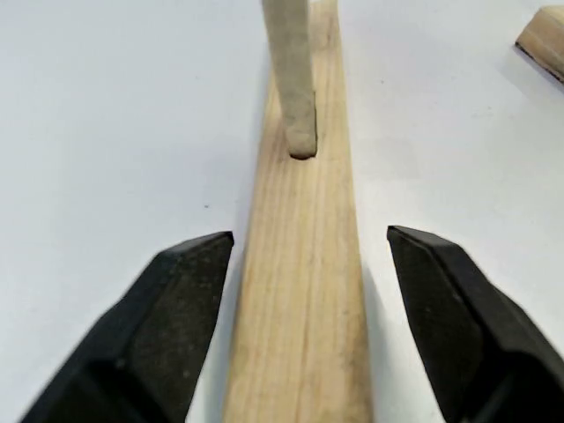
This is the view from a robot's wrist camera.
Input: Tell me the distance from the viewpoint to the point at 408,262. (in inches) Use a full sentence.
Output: Along the camera's viewing axis, the point at 408,262 is 3.3 in out.
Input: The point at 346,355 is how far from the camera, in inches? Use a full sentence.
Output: The distance from the camera to the point at 346,355 comes out to 3.0 in.
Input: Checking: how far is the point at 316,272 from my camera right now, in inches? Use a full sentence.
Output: Relative to the camera, the point at 316,272 sits at a depth of 3.5 in.
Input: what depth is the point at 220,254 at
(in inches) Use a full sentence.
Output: From where the picture was taken, the point at 220,254 is about 3.6 in away.
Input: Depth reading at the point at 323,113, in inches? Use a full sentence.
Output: The distance between the lens and the point at 323,113 is 4.9 in.
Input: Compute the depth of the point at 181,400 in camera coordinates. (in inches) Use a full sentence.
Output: The point at 181,400 is at a depth of 2.6 in.
